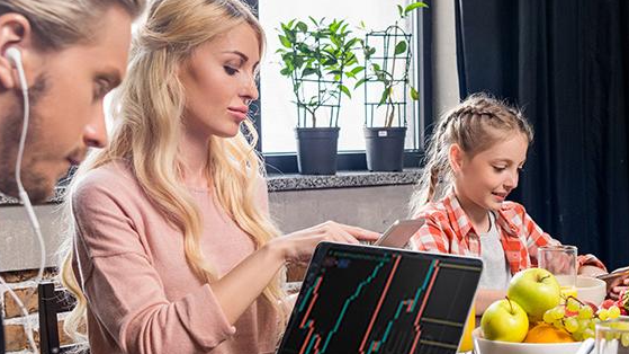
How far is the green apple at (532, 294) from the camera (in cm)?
127.0
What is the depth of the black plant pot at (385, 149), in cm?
302.3
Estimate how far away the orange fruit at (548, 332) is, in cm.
125.2
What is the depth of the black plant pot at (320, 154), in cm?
286.9
